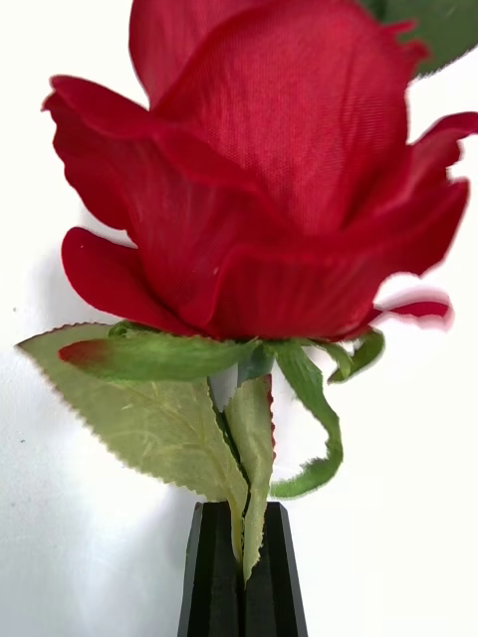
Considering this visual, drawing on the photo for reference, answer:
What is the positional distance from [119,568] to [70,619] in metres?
0.019

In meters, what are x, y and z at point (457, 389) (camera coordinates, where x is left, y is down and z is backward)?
(-0.077, 0.024, -0.134)

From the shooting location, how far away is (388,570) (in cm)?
12.5

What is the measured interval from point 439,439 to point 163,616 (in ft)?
0.339

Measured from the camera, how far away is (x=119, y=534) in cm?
11.5

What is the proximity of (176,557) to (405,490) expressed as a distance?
0.076 metres

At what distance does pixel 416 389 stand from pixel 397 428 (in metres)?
0.015

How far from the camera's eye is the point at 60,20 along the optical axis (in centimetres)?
12.3

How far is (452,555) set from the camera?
0.129 m

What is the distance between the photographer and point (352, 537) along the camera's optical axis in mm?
125

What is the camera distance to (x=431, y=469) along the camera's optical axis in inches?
5.14

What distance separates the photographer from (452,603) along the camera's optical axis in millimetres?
127

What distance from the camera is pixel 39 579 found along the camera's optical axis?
0.364ft

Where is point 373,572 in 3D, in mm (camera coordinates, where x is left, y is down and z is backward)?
(-45, 82, -125)

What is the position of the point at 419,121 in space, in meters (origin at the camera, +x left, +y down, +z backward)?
(-0.066, -0.070, -0.137)

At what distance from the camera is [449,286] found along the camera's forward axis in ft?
0.445

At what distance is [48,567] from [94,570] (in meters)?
0.013

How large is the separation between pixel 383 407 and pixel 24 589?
0.121 m
